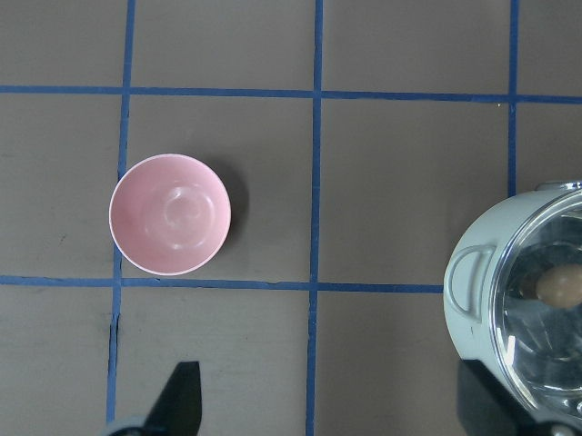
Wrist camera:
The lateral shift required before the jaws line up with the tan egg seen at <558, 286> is 10.5 inches to the right.
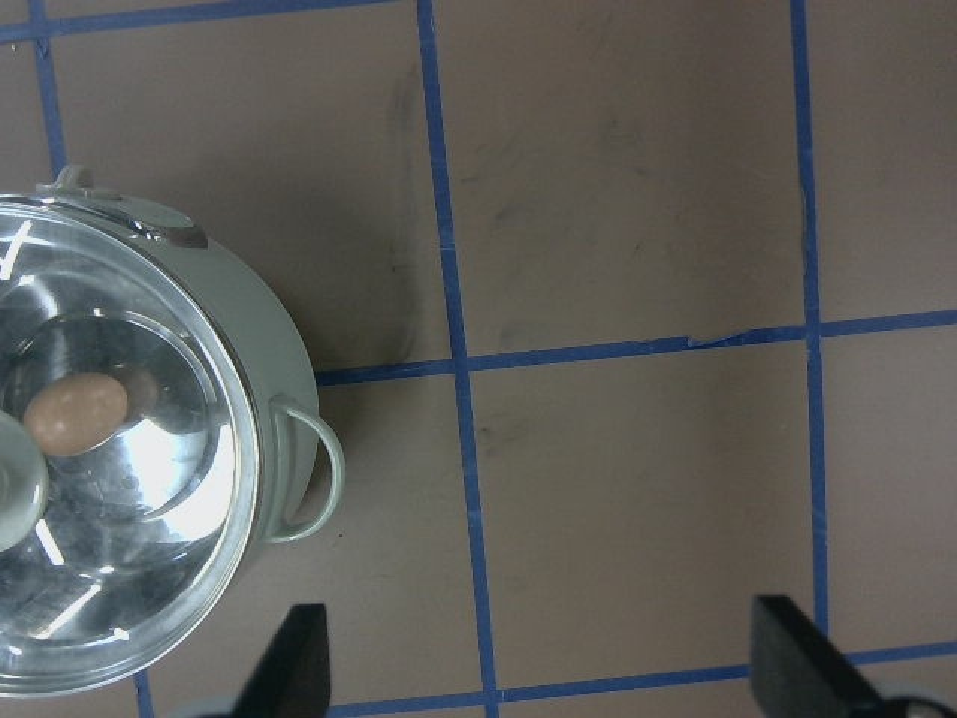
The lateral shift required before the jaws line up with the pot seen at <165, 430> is 7.7 inches to the left.
